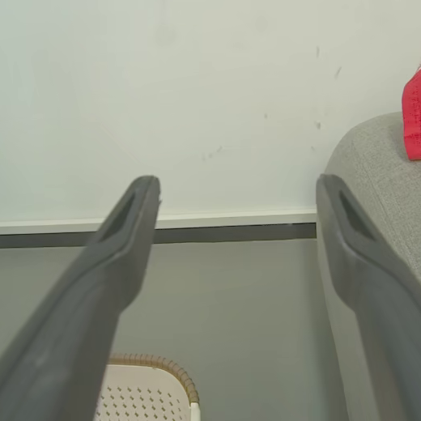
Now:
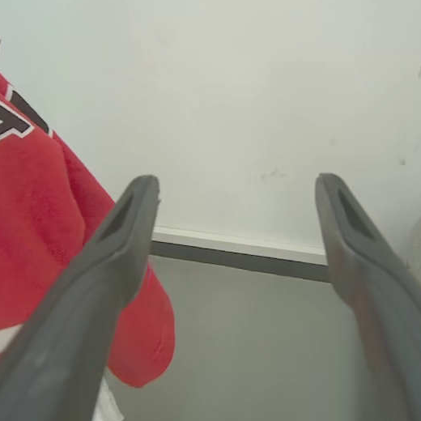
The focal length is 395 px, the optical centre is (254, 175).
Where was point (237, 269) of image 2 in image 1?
[202, 242]
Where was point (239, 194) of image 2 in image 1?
[193, 174]
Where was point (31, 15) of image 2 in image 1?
out of view
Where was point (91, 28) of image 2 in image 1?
[48, 50]
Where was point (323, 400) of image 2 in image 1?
[287, 322]
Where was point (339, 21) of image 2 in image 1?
[249, 20]
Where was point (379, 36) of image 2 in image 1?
[280, 28]
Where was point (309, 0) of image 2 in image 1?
[224, 6]
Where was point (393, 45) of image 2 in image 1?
[292, 33]
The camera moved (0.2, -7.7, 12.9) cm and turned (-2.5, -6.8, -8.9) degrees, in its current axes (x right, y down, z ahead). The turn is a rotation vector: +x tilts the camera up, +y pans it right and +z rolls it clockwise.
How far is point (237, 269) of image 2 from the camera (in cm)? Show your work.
Same point in image 1: (202, 242)
Lens distortion: small
With the camera's turn undone = (202, 242) rotated by (2.5, 6.8, 8.9) degrees = (241, 219)
Parallax in y = 219 − 269 = -50 px
Pixels from centre = 219 − 175 = 44 px
Depth = (focal length × move down − pixels from centre × move ahead) / parallax = (395 × (-7.7) − 44 × 12.9) / (-50) = (-3041.5 − 567.6) / (-50) = -3609.1 / (-50) = 72.2 cm
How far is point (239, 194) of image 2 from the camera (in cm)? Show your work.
Same point in image 1: (193, 174)
Lens distortion: small
With the camera's turn undone = (193, 174) rotated by (2.5, 6.8, 8.9) degrees = (242, 151)
Parallax in y = 151 − 194 = -43 px
Pixels from centre = 151 − 175 = -24 px
Depth = (focal length × move down − pixels from centre × move ahead) / parallax = (395 × (-7.7) − (-24) × 12.9) / (-43) = (-3041.5 − (-309.6)) / (-43) = -2731.9 / (-43) = 63.5 cm
